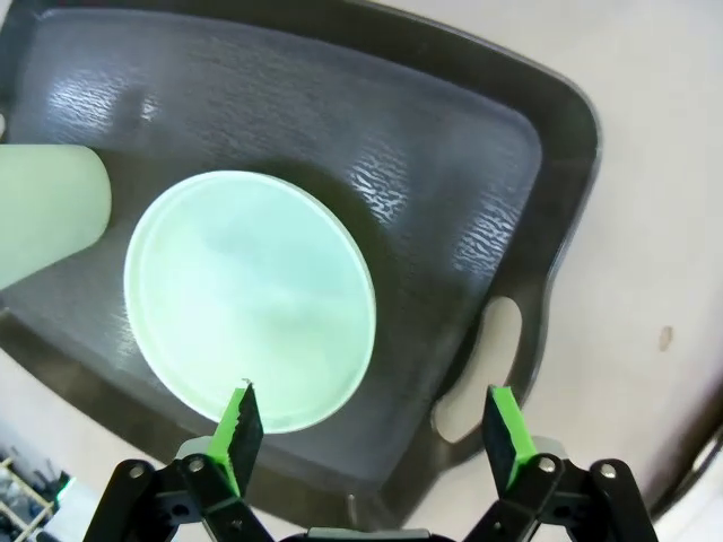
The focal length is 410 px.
What's the z-distance of the spot at (40, 254) from the camera? Answer: 6.4 inches
checking depth order, the spot at (89, 391) or the spot at (399, 61) nearer the camera? Answer: the spot at (399, 61)
camera to the spot at (533, 234) distance pls Answer: 7.0 inches
Need to know how much deeper the spot at (695, 451) is than the spot at (318, 72). Answer: 1.1 inches
Guess how far the spot at (182, 382) is from the lens. Answer: 7.0 inches
